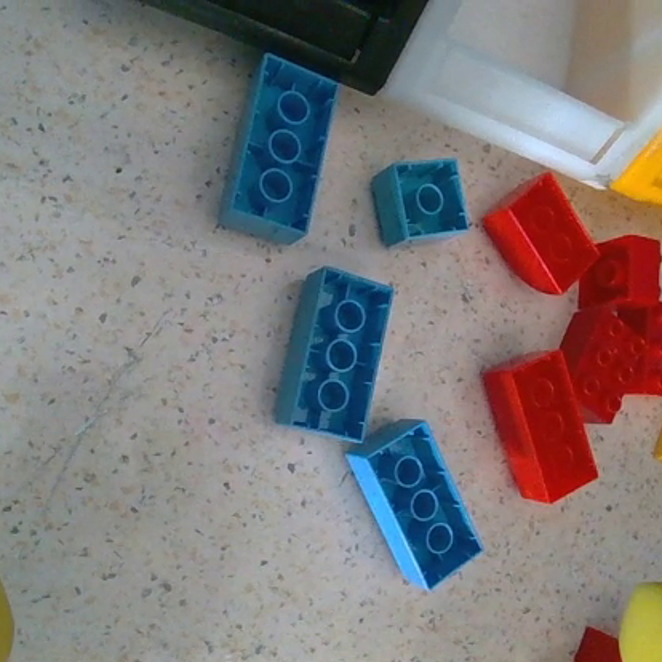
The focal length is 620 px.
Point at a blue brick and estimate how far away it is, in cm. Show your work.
Location: (398, 467)
Edge pixels: (381, 429), (449, 574)
Size in the image = sqrt((449 - 381)^2 + (574 - 429)^2) = 160 px
Real size: about 6.7 cm
Depth = focal length * real size / size in the image = 620 * 6.7 / 160 = 26.0 cm
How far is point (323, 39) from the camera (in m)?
0.229
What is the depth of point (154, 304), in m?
0.240
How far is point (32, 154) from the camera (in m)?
0.225
